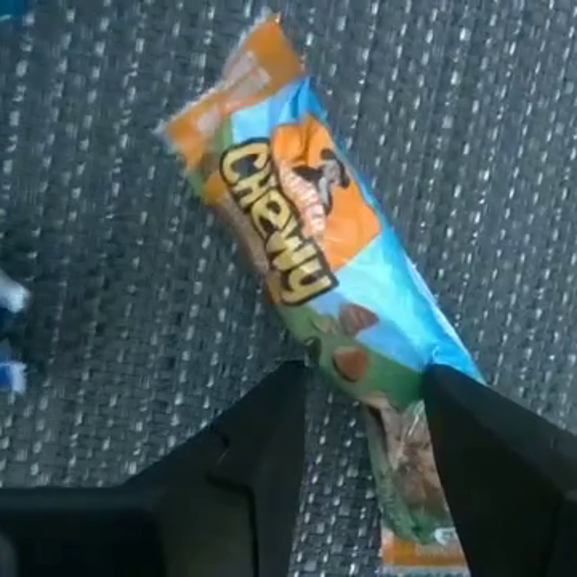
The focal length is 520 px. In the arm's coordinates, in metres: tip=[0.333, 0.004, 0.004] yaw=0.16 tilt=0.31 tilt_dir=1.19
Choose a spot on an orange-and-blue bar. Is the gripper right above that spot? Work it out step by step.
Orange-and-blue bar: pixel (314, 297)
Going straight down, the gripper lands at: (370, 380)
Gap right in the image: about -0.011 m
Gap up in the image: about 0.018 m
Image right, in the arm's axes = (cos(yaw), sin(yaw)) = (cos(0.16), sin(0.16)) = (0.987, 0.159)
Image up, in the arm's axes = (-sin(yaw), cos(yaw)) = (-0.159, 0.987)
Move = gap right * image right + gap up * image up = -0.011 * (0.987, 0.159) + 0.018 * (-0.159, 0.987) = (-0.014, 0.016) m
Target = tip + move = (0.333, 0.004) + (-0.014, 0.016) = (0.319, 0.020) m
Length of the move = sqrt((-0.014)^2 + 0.016^2) = 0.021 m
Lined up (within 0.02 m)? 0.021 >= 0.02, so no
